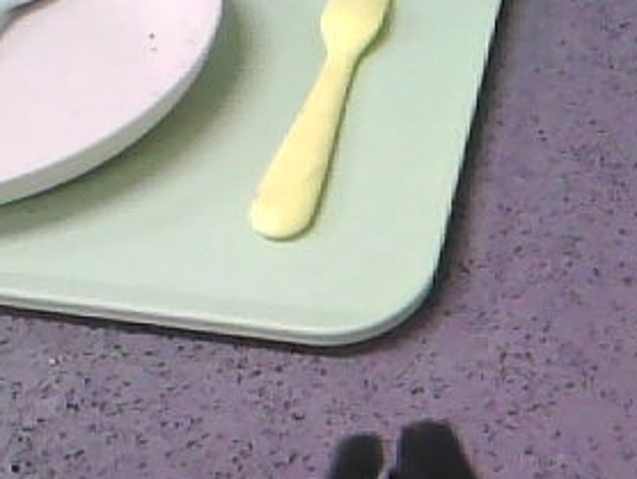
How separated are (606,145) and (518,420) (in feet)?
0.419

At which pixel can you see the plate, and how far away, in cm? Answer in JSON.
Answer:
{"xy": [97, 60], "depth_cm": 47.1}

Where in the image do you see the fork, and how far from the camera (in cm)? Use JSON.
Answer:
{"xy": [315, 127], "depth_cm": 42.6}

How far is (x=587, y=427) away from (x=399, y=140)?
14.0 centimetres

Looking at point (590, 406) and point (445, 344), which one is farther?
point (445, 344)

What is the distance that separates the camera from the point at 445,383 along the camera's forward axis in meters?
0.346

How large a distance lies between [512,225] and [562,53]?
10.1 centimetres

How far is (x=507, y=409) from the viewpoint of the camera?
13.26 inches

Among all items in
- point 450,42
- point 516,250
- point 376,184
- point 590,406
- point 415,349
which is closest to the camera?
point 590,406

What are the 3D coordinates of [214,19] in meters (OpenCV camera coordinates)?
(-0.040, -0.086, 0.441)

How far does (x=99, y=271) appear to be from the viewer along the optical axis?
0.391 meters

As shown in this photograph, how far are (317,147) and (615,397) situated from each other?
0.146 meters

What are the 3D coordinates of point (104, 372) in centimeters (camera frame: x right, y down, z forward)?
(-6.7, 4.2, 36.4)

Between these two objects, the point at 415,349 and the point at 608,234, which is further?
the point at 608,234

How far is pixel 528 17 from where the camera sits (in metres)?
0.473

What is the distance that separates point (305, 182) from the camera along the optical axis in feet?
1.325

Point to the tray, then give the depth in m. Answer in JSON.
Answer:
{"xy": [397, 198], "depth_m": 0.401}

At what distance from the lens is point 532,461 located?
1.062ft

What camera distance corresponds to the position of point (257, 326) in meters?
0.352

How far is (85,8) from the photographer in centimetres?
49.8
